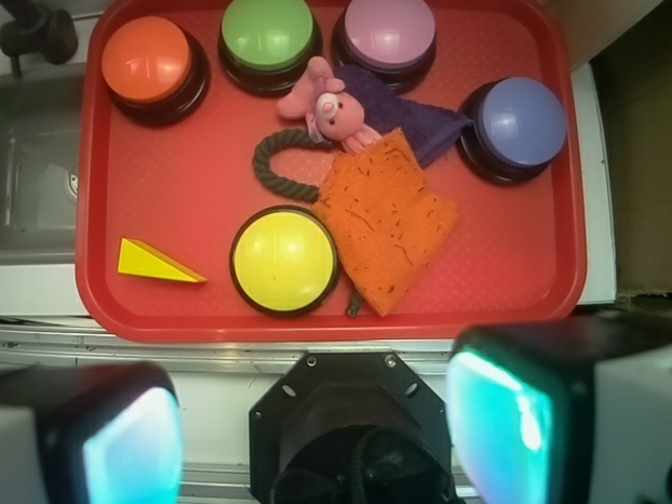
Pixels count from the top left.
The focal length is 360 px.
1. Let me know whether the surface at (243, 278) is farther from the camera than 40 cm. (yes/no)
No.
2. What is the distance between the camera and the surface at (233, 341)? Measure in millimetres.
Approximately 266 mm.
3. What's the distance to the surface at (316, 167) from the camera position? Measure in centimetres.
Its depth is about 28.4 cm.
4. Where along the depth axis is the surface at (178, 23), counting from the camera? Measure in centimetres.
Roughly 28.5 cm from the viewpoint.
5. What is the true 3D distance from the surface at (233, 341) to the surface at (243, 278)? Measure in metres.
I get 0.054 m.
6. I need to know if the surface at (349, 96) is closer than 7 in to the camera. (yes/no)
No.
